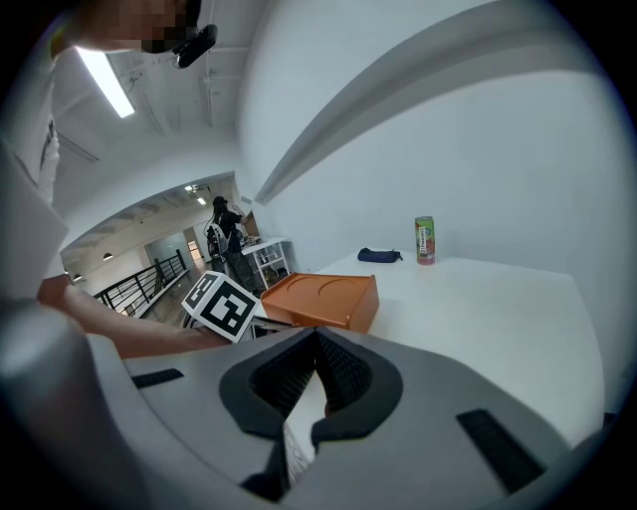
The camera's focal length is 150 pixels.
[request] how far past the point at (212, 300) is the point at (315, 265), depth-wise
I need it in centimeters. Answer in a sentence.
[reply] From the camera, the point at (315, 265) is more distant than the point at (212, 300) by 152.3 centimeters.
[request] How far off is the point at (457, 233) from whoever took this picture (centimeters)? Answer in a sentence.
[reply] The distance between the camera and the point at (457, 233) comes out to 46.5 centimeters.
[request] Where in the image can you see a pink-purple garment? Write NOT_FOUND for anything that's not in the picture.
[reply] NOT_FOUND
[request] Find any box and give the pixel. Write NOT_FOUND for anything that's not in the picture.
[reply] (323, 298)
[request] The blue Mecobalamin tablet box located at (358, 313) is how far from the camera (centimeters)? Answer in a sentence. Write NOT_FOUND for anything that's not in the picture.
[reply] NOT_FOUND
